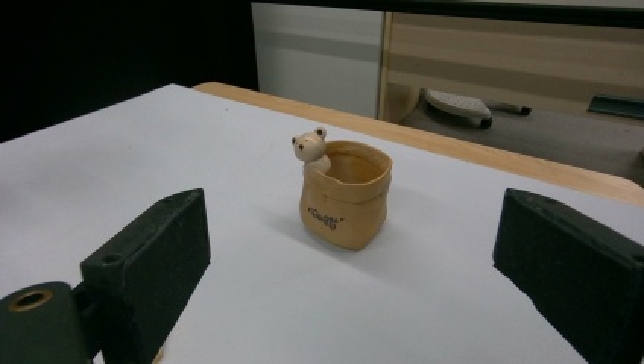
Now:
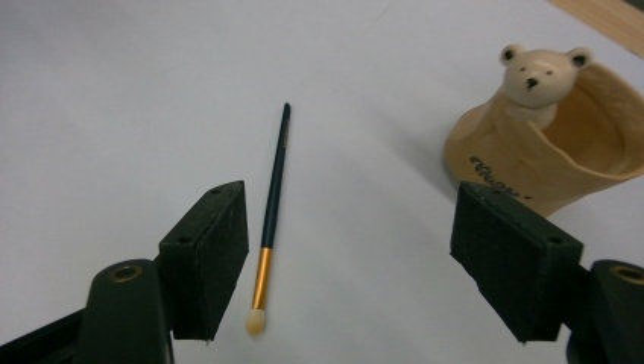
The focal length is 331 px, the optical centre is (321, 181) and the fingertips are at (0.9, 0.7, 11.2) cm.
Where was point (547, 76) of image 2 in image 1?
[306, 142]
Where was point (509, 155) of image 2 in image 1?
[318, 195]
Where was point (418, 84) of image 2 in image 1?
[284, 188]
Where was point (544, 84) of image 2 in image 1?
[306, 145]
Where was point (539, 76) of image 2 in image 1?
[303, 143]
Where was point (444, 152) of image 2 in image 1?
[301, 218]
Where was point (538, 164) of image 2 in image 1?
[330, 192]
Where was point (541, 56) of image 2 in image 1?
[304, 136]
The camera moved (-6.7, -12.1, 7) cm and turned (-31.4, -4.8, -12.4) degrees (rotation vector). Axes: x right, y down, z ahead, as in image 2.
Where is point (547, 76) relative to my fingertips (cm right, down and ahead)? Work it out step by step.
Match in image 1: (306, 142)
Lens distortion: small
Corrected for the turn = (306, 142) rotated by (31.4, 4.8, 12.4) degrees = (369, -77)
Disparity in x = 369 - 547 = -178 px
Pixels from centre = 369 - 321 = 48 px
Depth = (focal length * move right - pixels from centre * move ahead) / disparity = (331 * (-6.7) - 48 * 7) / (-178) = (-2217.7 - 336) / (-178) = -2553.7 / (-178) = 14.3 cm
Right of the camera = (x - centre x) * depth / focal length = (547 - 321) * 14.3 / 331 = 9.8 cm
Down from the camera = (y - centre y) * depth / focal length = (76 - 181) * 14.3 / 331 = -4.5 cm
Offset = (right, down, depth) - fingertips = (9.8, -4.5, 14.3) - (0.9, 0.7, 11.2) = (8.9, -5.2, 3.1) cm
If I closed now, would that point be between the fingertips? no
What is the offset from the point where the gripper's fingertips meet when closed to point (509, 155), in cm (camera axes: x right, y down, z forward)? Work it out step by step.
Match in image 1: (318, 195)
Lens distortion: small
Corrected for the turn = (318, 195) rotated by (31.4, 4.8, 12.4) degrees = (366, 1)
Disparity in y = 1 - 155 = -154 px
Pixels from centre = 1 - 181 = -180 px
Depth = (focal length * move down - pixels from centre * move ahead) / disparity = (331 * (-12.1) - (-180) * 7) / (-154) = (-4005.1 - (-1260)) / (-154) = -2745.1 / (-154) = 17.8 cm
Right of the camera = (x - centre x) * depth / focal length = (509 - 321) * 17.8 / 331 = 10.1 cm
Down from the camera = (y - centre y) * depth / focal length = (155 - 181) * 17.8 / 331 = -1.4 cm
Offset = (right, down, depth) - fingertips = (10.1, -1.4, 17.8) - (0.9, 0.7, 11.2) = (9.2, -2.1, 6.6) cm
If I closed now, would that point be between the fingertips? no
